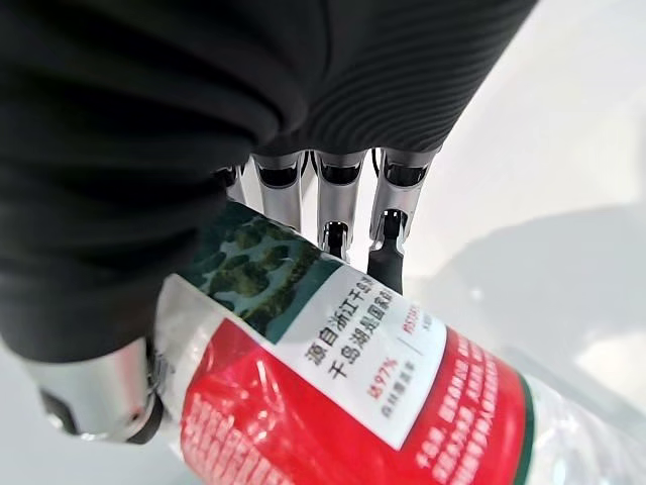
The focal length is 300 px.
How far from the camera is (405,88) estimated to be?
0.197ft

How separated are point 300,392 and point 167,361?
0.113 feet

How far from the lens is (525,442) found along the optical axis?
0.220 ft

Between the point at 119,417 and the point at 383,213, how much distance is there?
0.113 metres

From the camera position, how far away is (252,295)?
78 millimetres

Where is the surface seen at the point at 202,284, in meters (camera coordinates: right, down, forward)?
(-0.029, 0.008, 0.080)

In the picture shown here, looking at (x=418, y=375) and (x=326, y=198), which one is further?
(x=326, y=198)

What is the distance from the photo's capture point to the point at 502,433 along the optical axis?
67 mm

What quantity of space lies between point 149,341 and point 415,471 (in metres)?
0.068

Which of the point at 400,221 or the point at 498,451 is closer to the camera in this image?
the point at 498,451

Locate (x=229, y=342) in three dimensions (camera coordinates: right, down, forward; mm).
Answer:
(-20, 21, 73)

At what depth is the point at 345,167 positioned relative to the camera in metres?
0.115

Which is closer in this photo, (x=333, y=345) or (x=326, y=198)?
(x=333, y=345)

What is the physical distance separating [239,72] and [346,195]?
3.63 inches

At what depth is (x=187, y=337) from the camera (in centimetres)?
7.5

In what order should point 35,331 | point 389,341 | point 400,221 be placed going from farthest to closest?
point 400,221
point 389,341
point 35,331

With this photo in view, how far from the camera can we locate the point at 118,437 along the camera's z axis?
7.1cm

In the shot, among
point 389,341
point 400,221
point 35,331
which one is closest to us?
point 35,331

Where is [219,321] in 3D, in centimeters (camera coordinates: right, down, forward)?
(-2.4, 1.7, 7.6)

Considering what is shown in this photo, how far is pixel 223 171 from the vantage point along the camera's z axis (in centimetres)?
8.1

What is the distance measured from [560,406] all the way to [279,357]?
0.070 metres

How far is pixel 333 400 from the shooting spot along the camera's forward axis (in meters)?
0.067

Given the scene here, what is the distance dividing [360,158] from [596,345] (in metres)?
0.163
